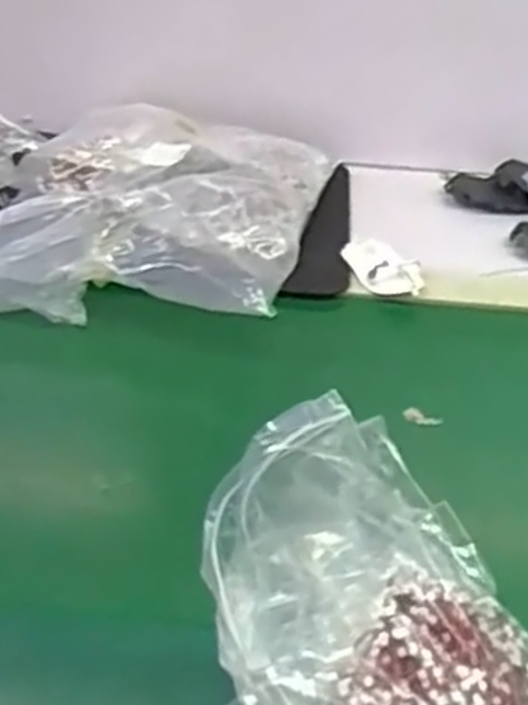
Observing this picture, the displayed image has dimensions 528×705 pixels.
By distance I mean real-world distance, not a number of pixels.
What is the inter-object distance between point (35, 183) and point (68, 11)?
236 mm

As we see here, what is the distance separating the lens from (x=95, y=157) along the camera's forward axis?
1000 millimetres

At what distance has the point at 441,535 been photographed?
62.9cm

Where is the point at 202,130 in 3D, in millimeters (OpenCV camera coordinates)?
(-67, -240, 1021)

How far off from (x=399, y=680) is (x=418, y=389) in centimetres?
38.6

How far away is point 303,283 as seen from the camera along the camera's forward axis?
3.007 ft

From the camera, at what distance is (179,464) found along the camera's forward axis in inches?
34.05

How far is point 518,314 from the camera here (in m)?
0.910

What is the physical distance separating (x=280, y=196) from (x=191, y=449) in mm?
280

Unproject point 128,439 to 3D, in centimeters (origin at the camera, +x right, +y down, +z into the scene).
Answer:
(-12.1, 7.6, 86.2)

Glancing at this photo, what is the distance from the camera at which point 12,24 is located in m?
1.128

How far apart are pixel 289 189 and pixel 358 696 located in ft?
1.993

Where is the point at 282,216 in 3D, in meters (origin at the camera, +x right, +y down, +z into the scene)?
(0.018, -0.137, 0.952)

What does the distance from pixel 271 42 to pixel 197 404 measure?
19.48 inches

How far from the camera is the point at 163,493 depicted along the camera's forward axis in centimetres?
86.1

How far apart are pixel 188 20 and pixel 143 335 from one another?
0.444m

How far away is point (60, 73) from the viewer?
1.160 metres

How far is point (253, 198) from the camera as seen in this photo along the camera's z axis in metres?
0.953
